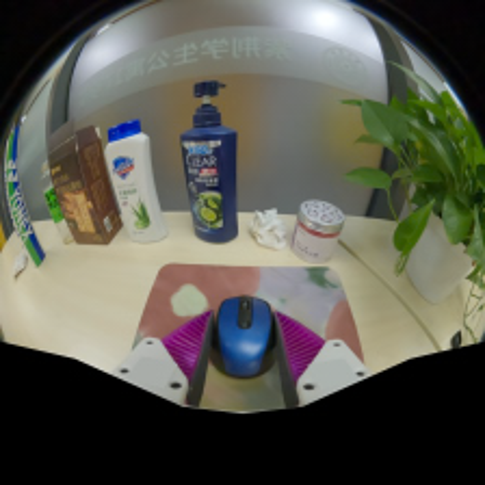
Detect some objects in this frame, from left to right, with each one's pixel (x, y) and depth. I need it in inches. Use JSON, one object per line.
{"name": "white bottle", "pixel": [128, 154], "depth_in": 8.2}
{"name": "dark blue shampoo bottle", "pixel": [208, 150], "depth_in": 8.2}
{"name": "crumpled white tissue", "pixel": [267, 228], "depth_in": 11.4}
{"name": "mouse pad", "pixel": [315, 297], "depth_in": 8.6}
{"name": "round jar", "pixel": [319, 224], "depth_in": 9.1}

